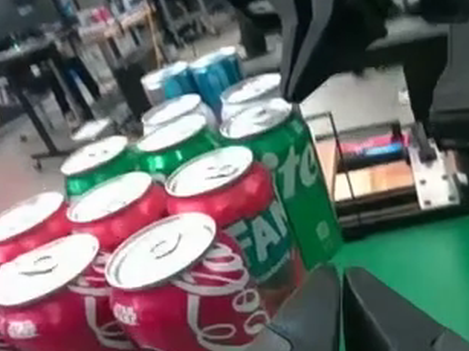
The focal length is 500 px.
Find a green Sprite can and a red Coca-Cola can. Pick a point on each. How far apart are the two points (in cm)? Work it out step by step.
Green Sprite can: at (268, 128), depth: about 31.9 cm
Red Coca-Cola can: at (31, 223), depth: about 29.9 cm
Gap in the image plane: about 15.5 cm
Depth gap = 31.9 - 29.9 = 2.0 cm
Total distance = sqrt(gap in the image plane^2 + depth gap^2) = sqrt(15.5^2 + 2.0^2) = 15.6 cm
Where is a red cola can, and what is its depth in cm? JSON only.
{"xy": [220, 186], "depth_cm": 26.5}
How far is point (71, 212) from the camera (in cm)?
29.3
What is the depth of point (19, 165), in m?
4.34
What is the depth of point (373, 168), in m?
0.79
